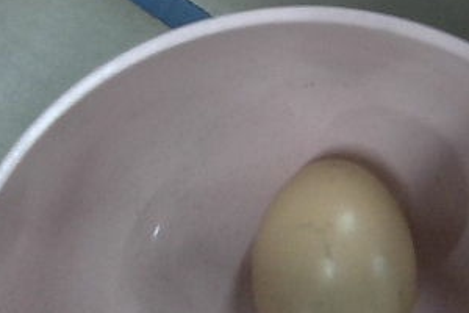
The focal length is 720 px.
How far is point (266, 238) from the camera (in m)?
0.187
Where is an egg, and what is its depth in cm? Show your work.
Position in the image: (333, 266)
Endpoints: (250, 272), (415, 272)
Size in the image = 415 − 250 = 165 px
True size ≈ 4.2 cm
Distance = focal length × true size / size in the image = 720 × 4.2 / 165 = 18.3 cm
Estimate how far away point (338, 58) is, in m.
0.169
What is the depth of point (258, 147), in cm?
20.4
